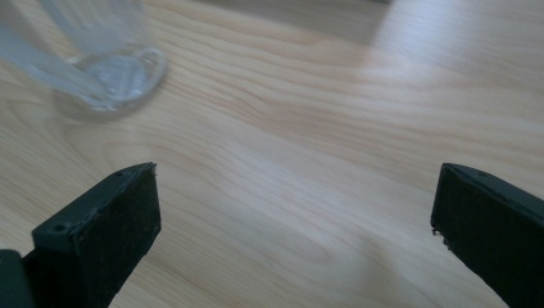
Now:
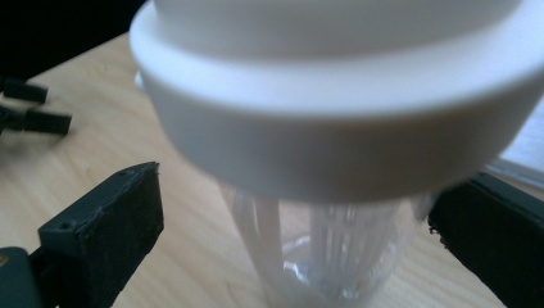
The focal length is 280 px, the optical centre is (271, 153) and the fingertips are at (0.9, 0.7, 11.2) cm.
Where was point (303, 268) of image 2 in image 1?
[107, 75]
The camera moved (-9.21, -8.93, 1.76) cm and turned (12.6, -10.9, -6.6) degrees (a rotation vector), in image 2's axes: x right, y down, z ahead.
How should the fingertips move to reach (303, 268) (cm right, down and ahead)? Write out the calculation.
Same point in image 1: (107, 75)
Lens distortion: small
With the camera's turn undone = (107, 75) rotated by (-12.6, 10.9, 6.6) degrees = (182, 129)
Parallax in y = 129 - 268 = -139 px
Pixels from centre = 129 - 153 = -24 px
Depth = (focal length × move down - pixels from centre × move ahead) / parallax = (280 × (-8.93) - (-24) × 1.76) / (-139) = (-2500.4 - (-42.24)) / (-139) = -2458.16 / (-139) = 17.7 cm
Right of the camera = (x - centre x) × depth / focal length = (303 - 271) × 17.7 / 280 = 2.0 cm
Down from the camera = (y - centre y) × depth / focal length = (268 - 153) × 17.7 / 280 = 7.3 cm
Offset = (right, down, depth) - fingertips = (2.0, 7.3, 17.7) - (0.9, 0.7, 11.2) = (1.1, 6.6, 6.5) cm
If I closed now, would that point be between the fingertips? no
